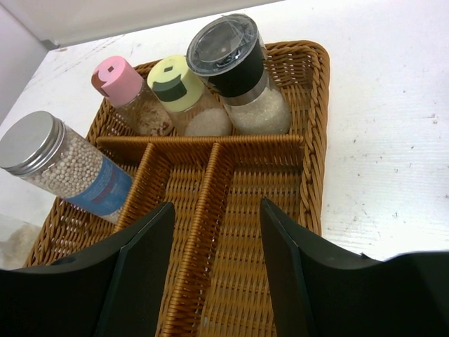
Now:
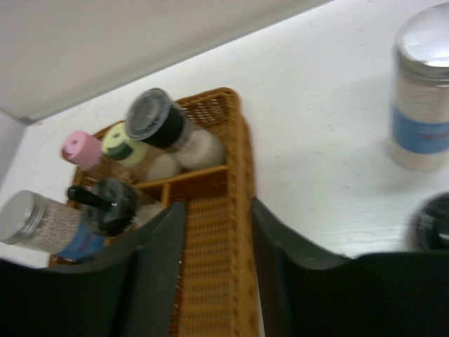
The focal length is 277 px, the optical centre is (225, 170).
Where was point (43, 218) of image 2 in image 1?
[59, 151]
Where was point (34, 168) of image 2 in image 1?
[49, 97]
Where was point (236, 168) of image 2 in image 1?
[316, 141]
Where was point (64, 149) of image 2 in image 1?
[95, 75]
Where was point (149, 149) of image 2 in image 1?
[202, 96]
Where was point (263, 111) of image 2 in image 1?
[342, 83]
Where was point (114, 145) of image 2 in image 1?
[163, 80]
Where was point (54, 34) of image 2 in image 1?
out of view
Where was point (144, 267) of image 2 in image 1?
on the gripper
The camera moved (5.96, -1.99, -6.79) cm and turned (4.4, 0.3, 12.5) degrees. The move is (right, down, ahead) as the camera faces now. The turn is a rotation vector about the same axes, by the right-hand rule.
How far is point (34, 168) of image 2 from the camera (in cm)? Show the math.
Match in image 1: (49, 97)
Lens distortion: small
Corrected for the turn = (49, 97) rotated by (-4.4, -0.3, -12.5) degrees = (40, 158)
Shift in y = 158 - 168 = -10 px
Pixels from centre = 158 - 170 = -12 px
Depth = (focal length × move down - pixels from centre × move ahead) / shift = (277 × (-1.99) - (-12) × (-6.79)) / (-10) = (-551.23 - 81.48) / (-10) = -632.71 / (-10) = 63.3 cm
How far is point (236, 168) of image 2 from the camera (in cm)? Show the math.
Match in image 1: (316, 141)
Lens distortion: small
Corrected for the turn = (316, 141) rotated by (-4.4, -0.3, -12.5) degrees = (308, 144)
Shift in x = 308 - 236 = 72 px
Pixels from centre = 308 - 225 = 83 px
Depth = (focal length × move right - pixels from centre × move ahead) / shift = (277 × 5.96 - 83 × (-6.79)) / 72 = (1650.92 - (-563.57)) / 72 = 2214.49 / 72 = 30.8 cm
